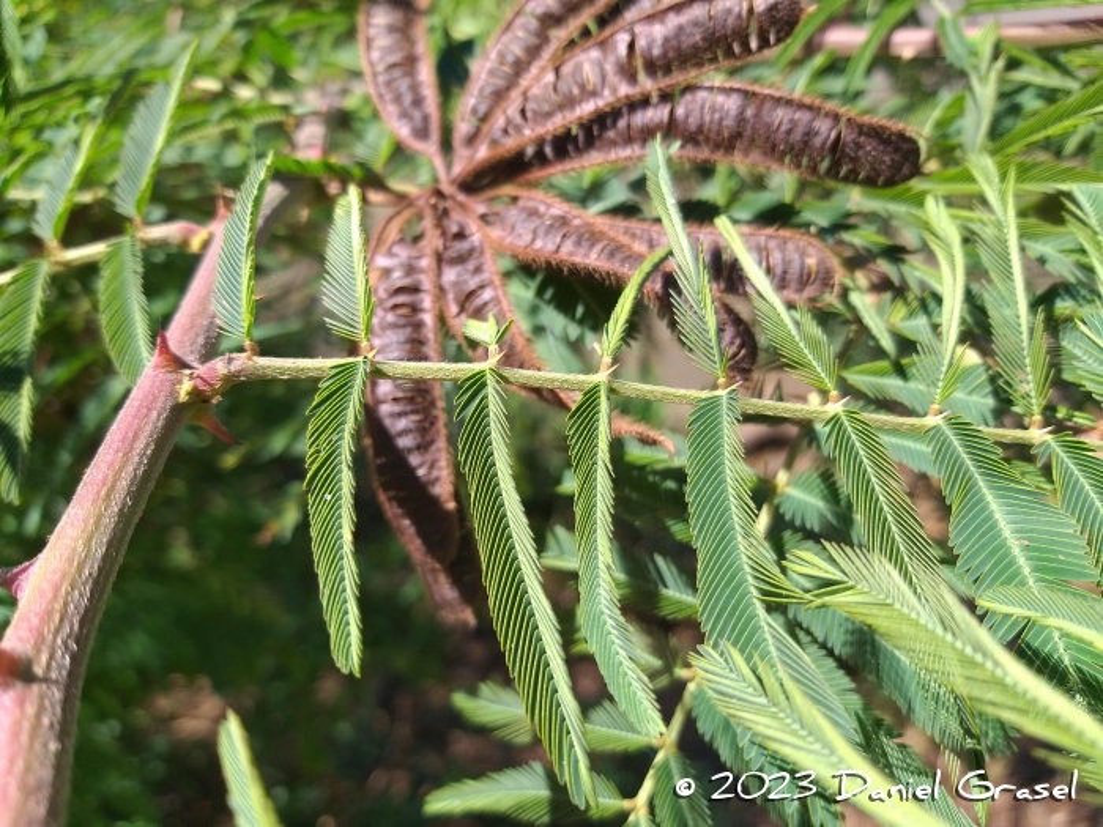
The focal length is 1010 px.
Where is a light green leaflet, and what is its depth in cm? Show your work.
Pixel: (517, 583)
Opposite edges: (489, 333), (579, 805)
Size in pixels = √((579 − 489)² + (805 − 333)²) = 481 px
Physical size ≈ 4.8 cm
Distance from the camera = focal length × physical size ÷ size in pixels = 1010 × 4.8 ÷ 481 = 10.1 cm
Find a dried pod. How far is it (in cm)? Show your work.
Pixel: (412, 418)
Opposite edges: (393, 222), (446, 623)
Size in pixels = √((446 − 393)² + (623 − 222)²) = 404 px
Physical size ≈ 5.1 cm
Distance from the camera = focal length × physical size ÷ size in pixels = 1010 × 5.1 ÷ 404 = 12.8 cm
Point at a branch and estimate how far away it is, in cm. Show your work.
Pixel: (544, 378)
Opposite edges: (185, 372), (1092, 441)
Size in pixels = √((1092 − 185)² + (441 − 372)²) = 910 px
Physical size ≈ 9.7 cm
Distance from the camera = focal length × physical size ÷ size in pixels = 1010 × 9.7 ÷ 910 = 10.8 cm
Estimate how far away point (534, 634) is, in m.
0.10
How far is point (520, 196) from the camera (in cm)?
13.6
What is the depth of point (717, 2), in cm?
12.2
